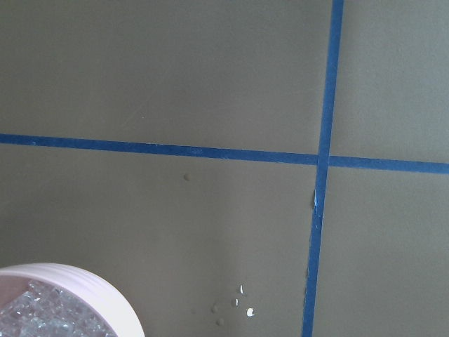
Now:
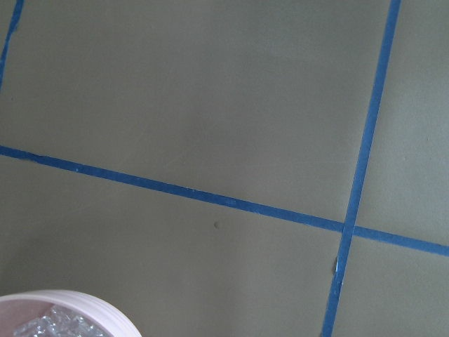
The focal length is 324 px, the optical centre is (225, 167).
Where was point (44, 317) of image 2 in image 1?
[26, 293]
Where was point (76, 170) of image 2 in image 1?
[34, 143]
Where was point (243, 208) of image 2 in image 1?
[211, 156]
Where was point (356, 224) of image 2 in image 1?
[330, 154]
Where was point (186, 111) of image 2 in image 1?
[134, 62]
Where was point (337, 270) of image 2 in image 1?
[316, 204]
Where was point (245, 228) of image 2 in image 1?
[216, 176]
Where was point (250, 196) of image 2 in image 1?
[216, 142]
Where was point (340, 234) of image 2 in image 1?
[315, 166]
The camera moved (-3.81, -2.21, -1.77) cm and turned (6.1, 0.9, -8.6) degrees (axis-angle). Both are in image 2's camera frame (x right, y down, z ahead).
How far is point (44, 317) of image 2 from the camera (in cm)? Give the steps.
In image 1: (26, 293)
Lens distortion: small
Without the rotation = (26, 293) rotated by (-6.1, -0.9, 8.6) degrees = (-10, 302)
Shift in x = -10 - 44 = -54 px
Pixels from centre = -10 - 225 = -235 px
Depth = (focal length * move right - pixels from centre * move ahead) / shift = (324 * (-3.81) - (-235) * (-1.77)) / (-54) = (-1234.44 - 415.95) / (-54) = -1650.39 / (-54) = 30.6 cm
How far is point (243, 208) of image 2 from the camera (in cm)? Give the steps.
In image 1: (211, 156)
Lens distortion: small
Without the rotation = (211, 156) rotated by (-6.1, -0.9, 8.6) degrees = (205, 188)
Shift in x = 205 - 243 = -38 px
Pixels from centre = 205 - 225 = -20 px
Depth = (focal length * move right - pixels from centre * move ahead) / shift = (324 * (-3.81) - (-20) * (-1.77)) / (-38) = (-1234.44 - 35.4) / (-38) = -1269.84 / (-38) = 33.4 cm
